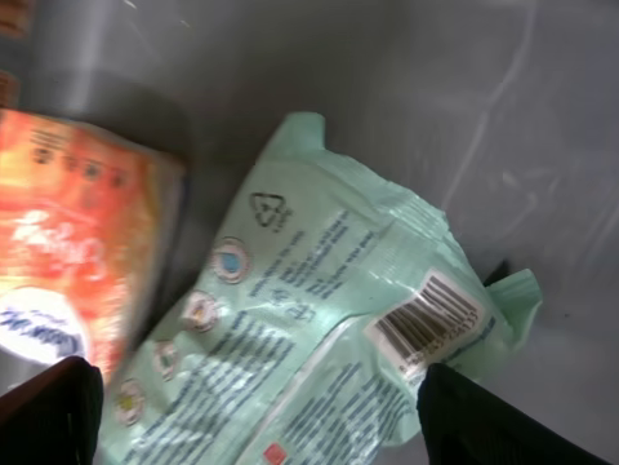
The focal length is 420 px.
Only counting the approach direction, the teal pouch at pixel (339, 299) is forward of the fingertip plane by 0.02 m.
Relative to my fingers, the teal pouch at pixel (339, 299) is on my right.
